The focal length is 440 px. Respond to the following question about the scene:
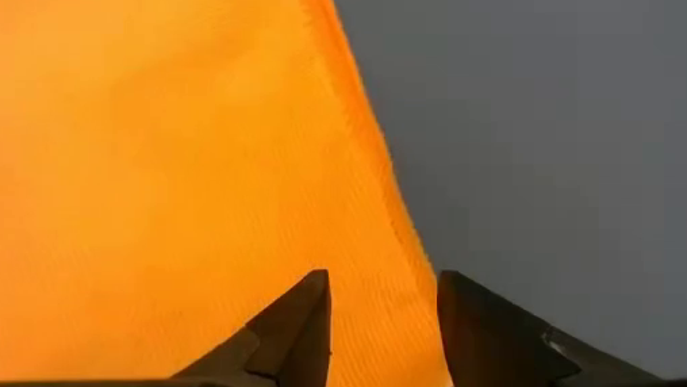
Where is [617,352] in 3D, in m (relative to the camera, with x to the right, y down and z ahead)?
(0.105, 0.061, 0.164)

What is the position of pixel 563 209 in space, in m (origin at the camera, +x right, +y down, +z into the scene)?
(0.083, 0.006, 0.165)

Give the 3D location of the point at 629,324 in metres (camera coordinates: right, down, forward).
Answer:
(0.111, 0.051, 0.166)

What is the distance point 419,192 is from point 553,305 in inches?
2.62

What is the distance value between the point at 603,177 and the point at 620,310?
5.2 cm

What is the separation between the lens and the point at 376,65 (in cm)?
15.4

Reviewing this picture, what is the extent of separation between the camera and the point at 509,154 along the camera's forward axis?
0.533 feet

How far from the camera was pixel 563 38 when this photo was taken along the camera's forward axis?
173mm

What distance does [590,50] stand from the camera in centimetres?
17.5

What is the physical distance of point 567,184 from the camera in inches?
6.57

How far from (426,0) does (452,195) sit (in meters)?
0.071

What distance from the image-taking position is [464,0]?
165 millimetres

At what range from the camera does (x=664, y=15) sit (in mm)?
183

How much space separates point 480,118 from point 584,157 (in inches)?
1.83

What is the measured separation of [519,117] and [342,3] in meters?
0.077

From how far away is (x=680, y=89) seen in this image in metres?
0.182

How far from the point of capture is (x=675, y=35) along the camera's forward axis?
18.4cm
